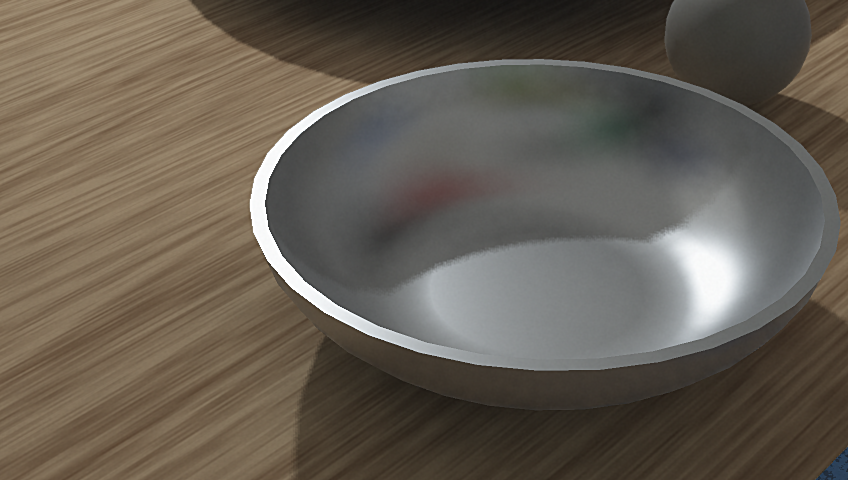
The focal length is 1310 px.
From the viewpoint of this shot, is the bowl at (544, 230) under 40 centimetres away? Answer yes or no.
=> yes
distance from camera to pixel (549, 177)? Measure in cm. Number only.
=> 31.5
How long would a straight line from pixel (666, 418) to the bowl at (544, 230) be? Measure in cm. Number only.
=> 6.4
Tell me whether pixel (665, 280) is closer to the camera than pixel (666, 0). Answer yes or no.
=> yes
